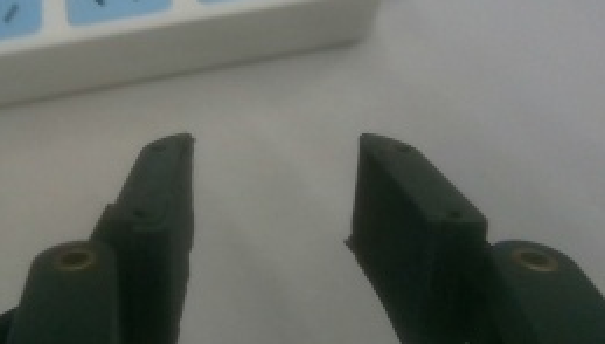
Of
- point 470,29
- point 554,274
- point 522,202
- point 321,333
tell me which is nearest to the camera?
point 554,274

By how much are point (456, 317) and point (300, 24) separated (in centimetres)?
12.3

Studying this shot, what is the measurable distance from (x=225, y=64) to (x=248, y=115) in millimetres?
22

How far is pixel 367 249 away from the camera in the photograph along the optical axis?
9.7cm

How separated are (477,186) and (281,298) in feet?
0.244

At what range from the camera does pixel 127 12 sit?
0.156 meters

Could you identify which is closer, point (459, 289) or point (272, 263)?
point (459, 289)

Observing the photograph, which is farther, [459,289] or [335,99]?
[335,99]

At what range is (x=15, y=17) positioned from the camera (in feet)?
0.494

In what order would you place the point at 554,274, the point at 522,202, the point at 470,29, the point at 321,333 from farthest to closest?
the point at 470,29
the point at 522,202
the point at 321,333
the point at 554,274

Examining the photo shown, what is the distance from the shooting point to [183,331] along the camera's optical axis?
0.479ft

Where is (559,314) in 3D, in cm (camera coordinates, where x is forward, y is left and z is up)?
(6.5, -2.9, -1.6)

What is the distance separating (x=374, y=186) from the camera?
0.304 feet

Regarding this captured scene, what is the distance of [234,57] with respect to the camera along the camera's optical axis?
180 mm

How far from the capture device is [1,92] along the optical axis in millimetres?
160

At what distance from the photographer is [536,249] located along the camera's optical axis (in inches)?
3.04

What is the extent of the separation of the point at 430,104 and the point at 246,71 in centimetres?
6.7

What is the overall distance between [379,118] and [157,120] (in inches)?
3.06

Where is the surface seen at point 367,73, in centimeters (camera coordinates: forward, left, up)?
(19.0, -2.3, 3.6)

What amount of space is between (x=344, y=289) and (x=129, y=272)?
9.5 centimetres

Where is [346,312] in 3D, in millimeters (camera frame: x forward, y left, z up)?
(154, -12, -41)

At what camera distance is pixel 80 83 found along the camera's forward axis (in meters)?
0.168

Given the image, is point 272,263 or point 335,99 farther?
point 335,99
